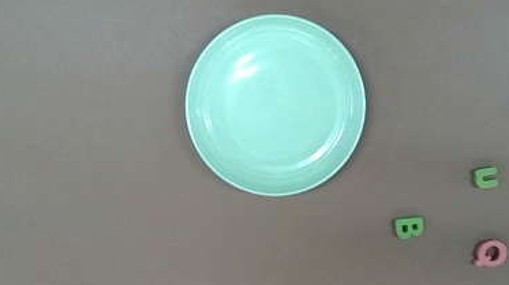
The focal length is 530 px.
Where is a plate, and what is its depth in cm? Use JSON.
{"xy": [274, 94], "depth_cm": 60.5}
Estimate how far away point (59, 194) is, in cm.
64.8
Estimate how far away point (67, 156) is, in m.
0.638
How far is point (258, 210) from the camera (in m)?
0.637
